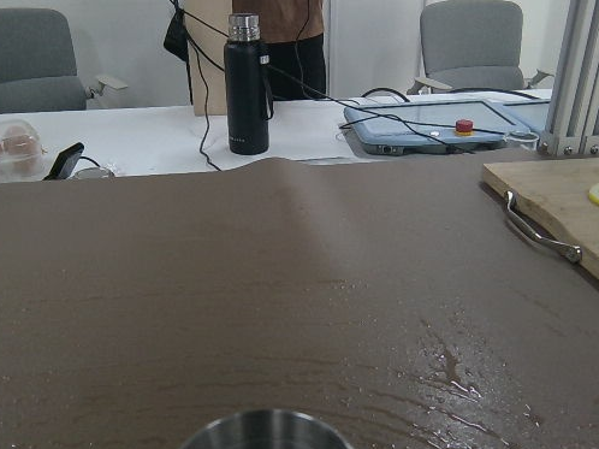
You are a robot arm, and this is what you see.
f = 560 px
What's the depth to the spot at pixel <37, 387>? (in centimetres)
32 centimetres
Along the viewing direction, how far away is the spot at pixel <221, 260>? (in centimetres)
44 centimetres
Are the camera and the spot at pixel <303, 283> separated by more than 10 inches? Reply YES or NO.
YES
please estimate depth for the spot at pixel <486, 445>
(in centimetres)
28 centimetres
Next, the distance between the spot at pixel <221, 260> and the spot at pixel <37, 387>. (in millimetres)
166 millimetres
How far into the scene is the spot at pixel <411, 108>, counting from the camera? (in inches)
43 inches
